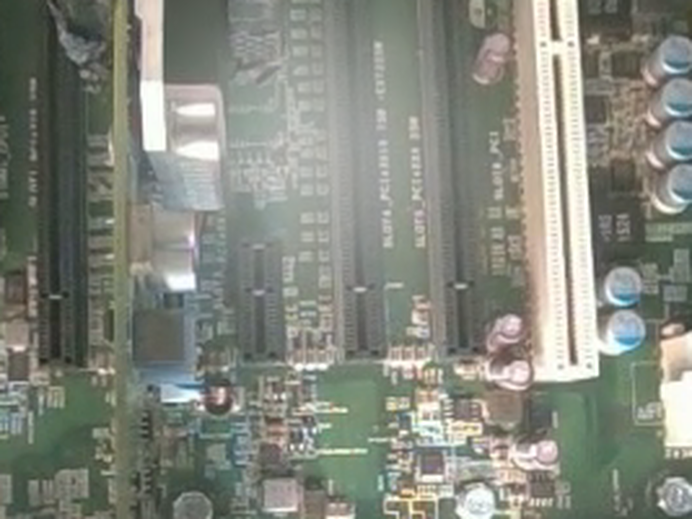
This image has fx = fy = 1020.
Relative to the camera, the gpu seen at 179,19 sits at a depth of 5.0 in.
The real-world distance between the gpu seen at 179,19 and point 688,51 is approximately 5.3 in.
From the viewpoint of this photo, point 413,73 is 8.9 in away.
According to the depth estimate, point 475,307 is 8.5 in from the camera.
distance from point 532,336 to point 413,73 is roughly 2.4 in
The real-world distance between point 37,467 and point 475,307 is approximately 3.8 in.
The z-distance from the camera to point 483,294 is 8.6 in.
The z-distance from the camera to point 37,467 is 8.0 in.
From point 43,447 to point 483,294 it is 3.8 in.
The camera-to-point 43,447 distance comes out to 8.1 in.
